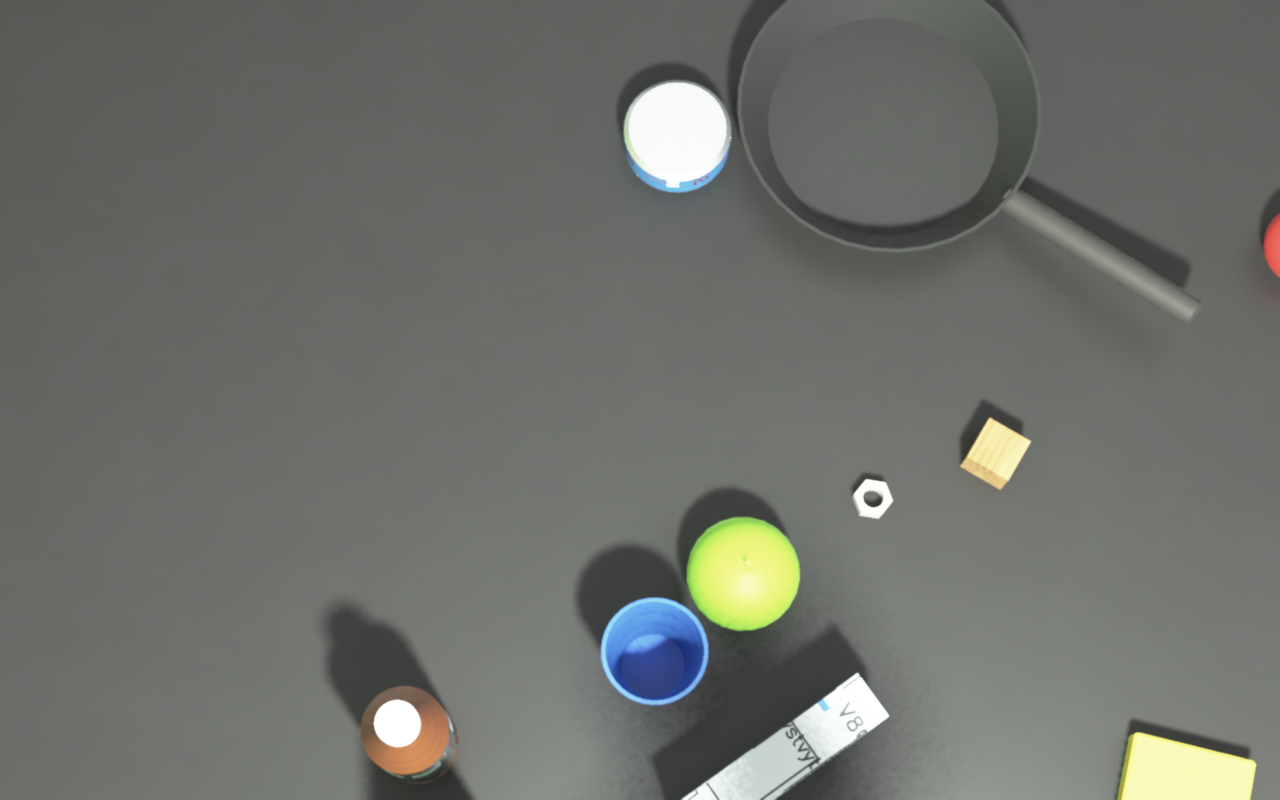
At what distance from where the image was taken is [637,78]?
1.76m

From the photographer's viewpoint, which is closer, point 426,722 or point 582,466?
point 426,722

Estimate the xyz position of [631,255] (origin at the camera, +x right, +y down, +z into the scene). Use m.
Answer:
(-0.007, -0.115, 1.725)

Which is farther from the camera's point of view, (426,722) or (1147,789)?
(1147,789)

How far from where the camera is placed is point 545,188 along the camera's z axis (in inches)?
68.40

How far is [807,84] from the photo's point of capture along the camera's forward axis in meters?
1.76

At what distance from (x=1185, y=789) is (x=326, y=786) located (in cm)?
63.8

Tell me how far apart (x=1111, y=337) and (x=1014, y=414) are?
0.331ft

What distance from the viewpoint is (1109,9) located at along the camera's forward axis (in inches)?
70.02

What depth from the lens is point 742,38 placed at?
1769 mm

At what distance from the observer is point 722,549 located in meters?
1.59

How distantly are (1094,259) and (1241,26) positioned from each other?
0.27 metres

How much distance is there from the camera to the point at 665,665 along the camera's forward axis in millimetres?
1644

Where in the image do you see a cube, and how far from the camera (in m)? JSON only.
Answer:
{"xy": [995, 453], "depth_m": 1.653}

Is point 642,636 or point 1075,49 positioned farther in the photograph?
point 1075,49

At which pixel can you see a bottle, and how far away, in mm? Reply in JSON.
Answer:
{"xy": [409, 735], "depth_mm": 1470}

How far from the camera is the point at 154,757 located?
162.8 cm

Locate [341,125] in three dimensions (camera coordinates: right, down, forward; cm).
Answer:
(-24.0, -22.1, 174.8)

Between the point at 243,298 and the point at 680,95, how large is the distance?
15.00 inches
